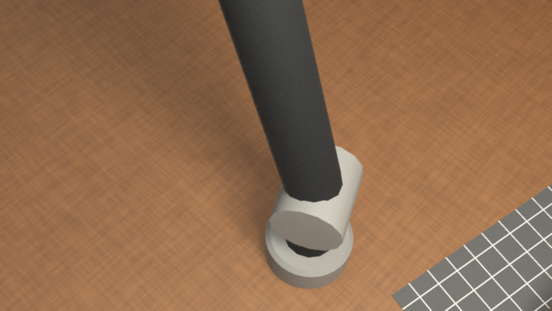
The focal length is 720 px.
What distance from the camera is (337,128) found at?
70.8cm

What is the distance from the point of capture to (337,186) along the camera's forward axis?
521 millimetres

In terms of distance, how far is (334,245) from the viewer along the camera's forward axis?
542 mm

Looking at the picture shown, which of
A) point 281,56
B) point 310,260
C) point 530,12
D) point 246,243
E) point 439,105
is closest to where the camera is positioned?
point 281,56

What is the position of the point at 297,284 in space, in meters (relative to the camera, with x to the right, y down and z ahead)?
(0.018, 0.108, 0.611)

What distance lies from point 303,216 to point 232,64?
0.270m

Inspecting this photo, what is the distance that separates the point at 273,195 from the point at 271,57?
28.4cm

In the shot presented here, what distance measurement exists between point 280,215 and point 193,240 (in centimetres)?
13.8

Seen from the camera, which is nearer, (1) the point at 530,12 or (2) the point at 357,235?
(2) the point at 357,235

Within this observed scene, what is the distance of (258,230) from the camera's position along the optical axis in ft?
2.124

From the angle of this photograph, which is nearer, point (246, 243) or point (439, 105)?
point (246, 243)

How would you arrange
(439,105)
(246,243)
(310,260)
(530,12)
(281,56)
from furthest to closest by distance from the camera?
(530,12) > (439,105) > (246,243) > (310,260) > (281,56)

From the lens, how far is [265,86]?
41.9 centimetres

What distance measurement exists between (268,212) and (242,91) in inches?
5.39

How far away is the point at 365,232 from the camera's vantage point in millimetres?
651

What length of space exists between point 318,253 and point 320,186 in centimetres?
10.6

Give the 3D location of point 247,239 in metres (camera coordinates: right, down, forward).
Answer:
(-0.025, 0.074, 0.642)

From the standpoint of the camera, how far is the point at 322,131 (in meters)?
0.466

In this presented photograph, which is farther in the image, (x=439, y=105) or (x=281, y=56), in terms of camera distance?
(x=439, y=105)

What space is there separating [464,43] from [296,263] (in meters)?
0.329

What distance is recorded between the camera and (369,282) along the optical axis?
627mm

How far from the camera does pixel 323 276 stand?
597 mm

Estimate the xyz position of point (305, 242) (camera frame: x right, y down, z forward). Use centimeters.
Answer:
(2.3, 6.7, 55.4)
